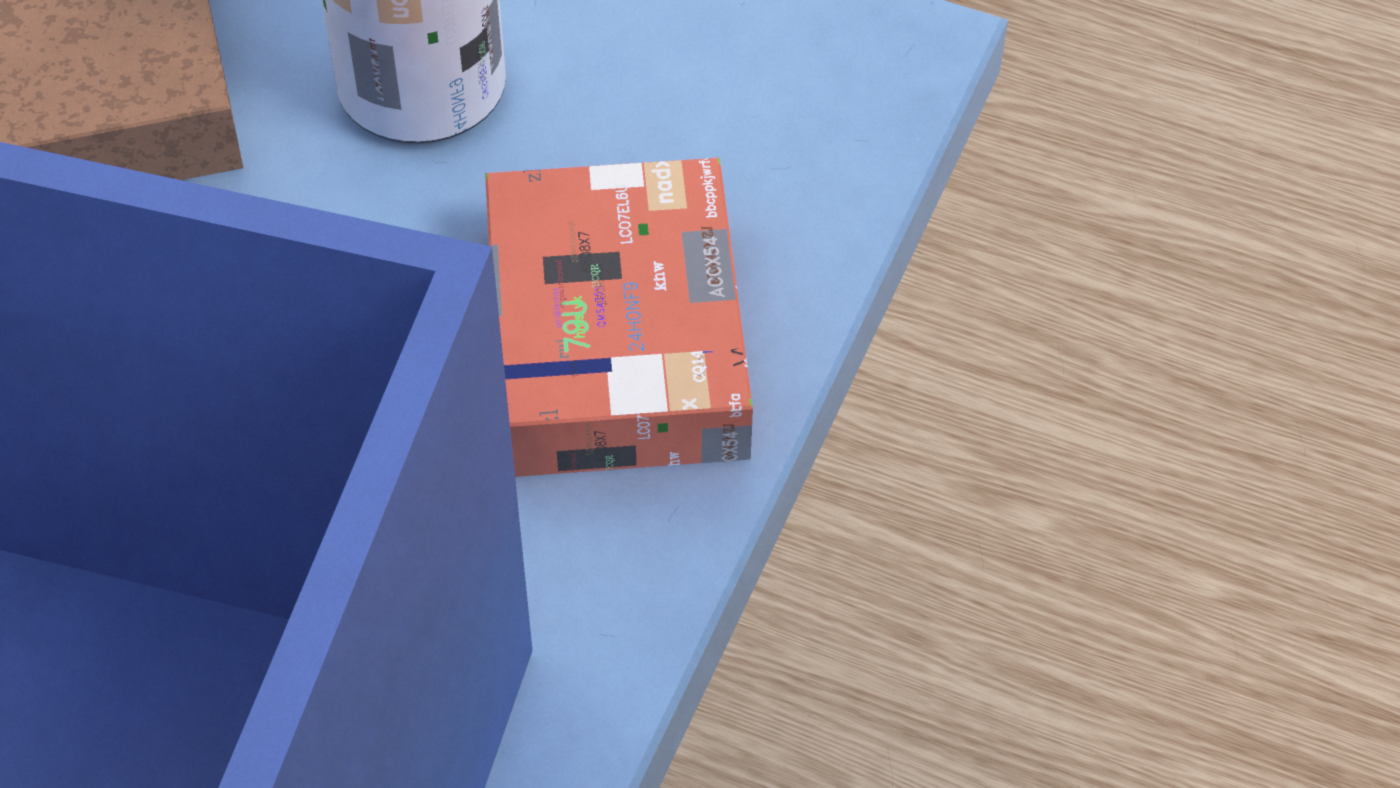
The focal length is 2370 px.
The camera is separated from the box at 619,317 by 66.4 cm.
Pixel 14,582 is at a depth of 63.7 cm.
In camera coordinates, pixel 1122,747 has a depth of 145.7 cm.
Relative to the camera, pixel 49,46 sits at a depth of 71.9 cm.
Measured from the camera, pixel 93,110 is 70.4 cm away.
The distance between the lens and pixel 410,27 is 68.9 cm.
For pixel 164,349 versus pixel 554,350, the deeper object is pixel 554,350.
